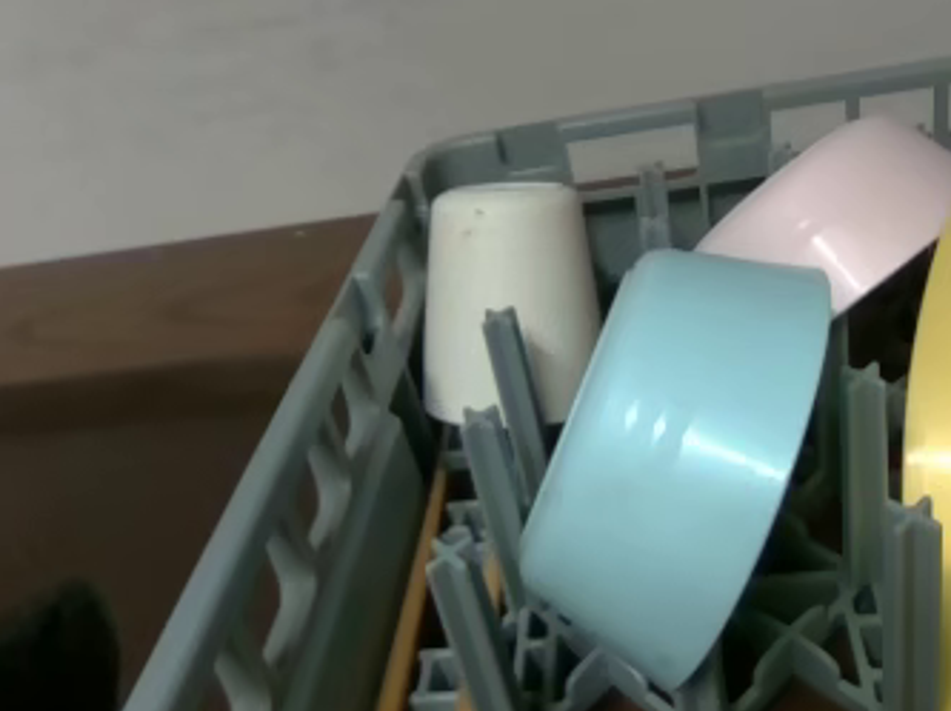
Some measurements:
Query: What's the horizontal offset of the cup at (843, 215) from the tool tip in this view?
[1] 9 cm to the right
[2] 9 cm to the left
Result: 1
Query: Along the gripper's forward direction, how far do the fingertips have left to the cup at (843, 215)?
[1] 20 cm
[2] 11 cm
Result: 1
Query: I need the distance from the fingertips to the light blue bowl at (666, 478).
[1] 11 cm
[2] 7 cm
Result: 1
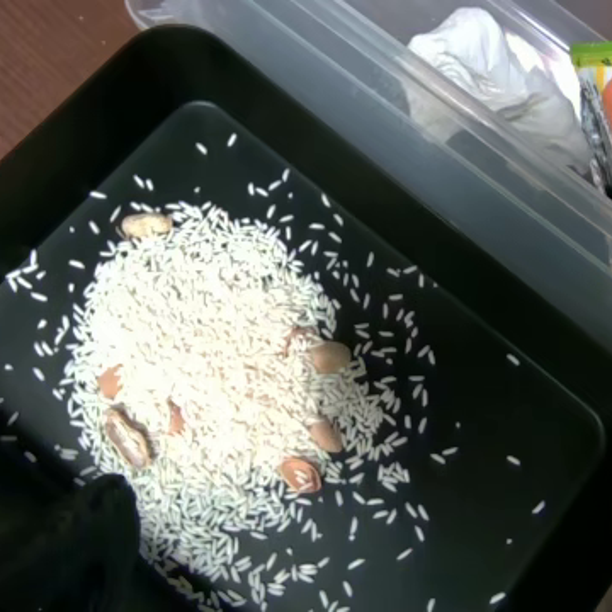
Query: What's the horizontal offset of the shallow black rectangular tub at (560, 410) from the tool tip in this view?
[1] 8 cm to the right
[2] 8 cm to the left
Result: 1
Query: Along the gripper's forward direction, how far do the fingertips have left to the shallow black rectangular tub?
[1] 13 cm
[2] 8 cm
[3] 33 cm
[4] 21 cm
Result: 1
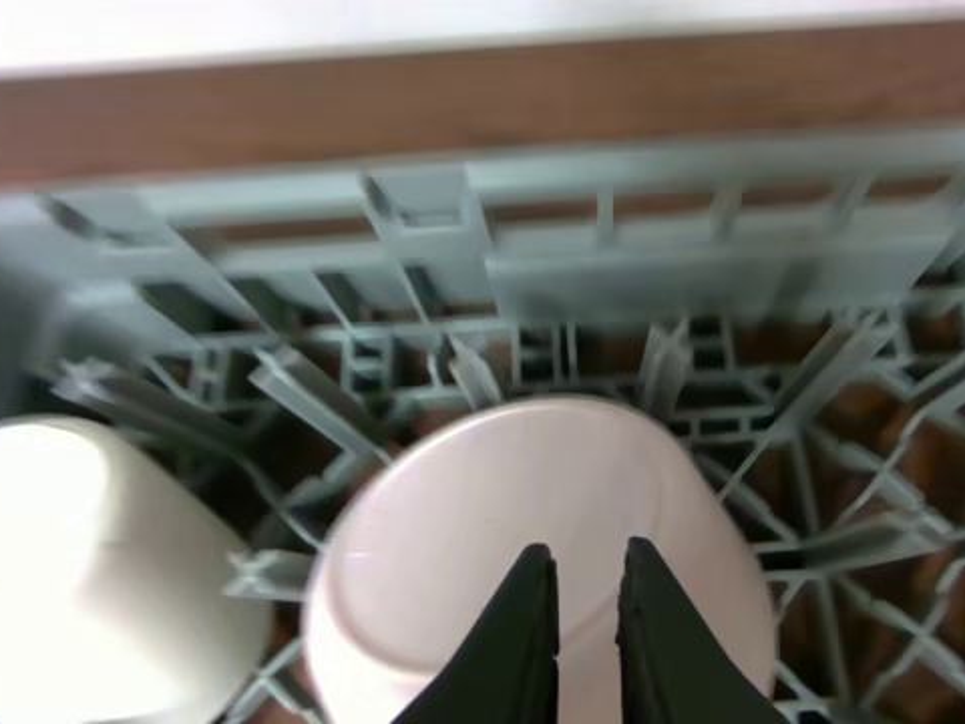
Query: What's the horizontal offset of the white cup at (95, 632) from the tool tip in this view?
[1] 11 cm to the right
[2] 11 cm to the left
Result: 2
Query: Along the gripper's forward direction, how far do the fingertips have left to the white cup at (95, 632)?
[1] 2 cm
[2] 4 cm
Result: 2
